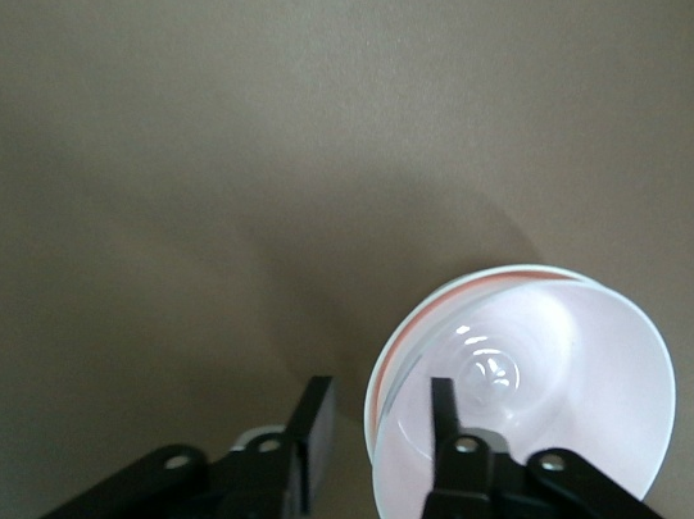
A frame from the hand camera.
Camera view: the bowl at pixel [561, 392] left or right of the gripper? Reply in plain English.
Right, that's it.

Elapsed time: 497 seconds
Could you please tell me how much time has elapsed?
The elapsed time is 497 seconds.

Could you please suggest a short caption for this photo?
Robot gripper at stacked white containers

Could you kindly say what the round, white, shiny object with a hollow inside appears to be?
It appears to be a white cup or bowl, with another one behind it.

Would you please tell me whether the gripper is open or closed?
Open

